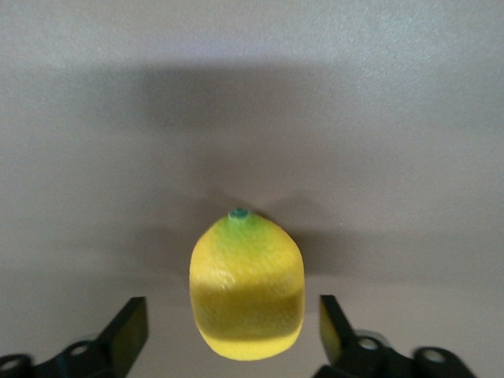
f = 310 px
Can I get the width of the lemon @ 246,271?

It's about 5.5 cm across.

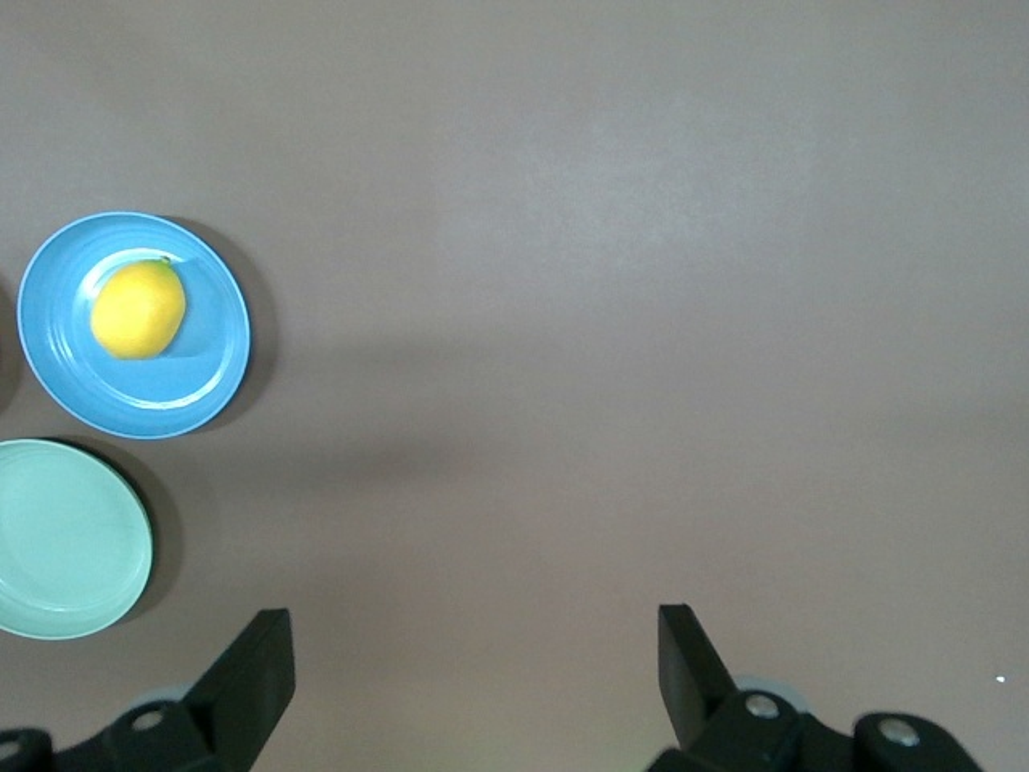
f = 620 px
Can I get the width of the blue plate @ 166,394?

It's about 20.0 cm across.

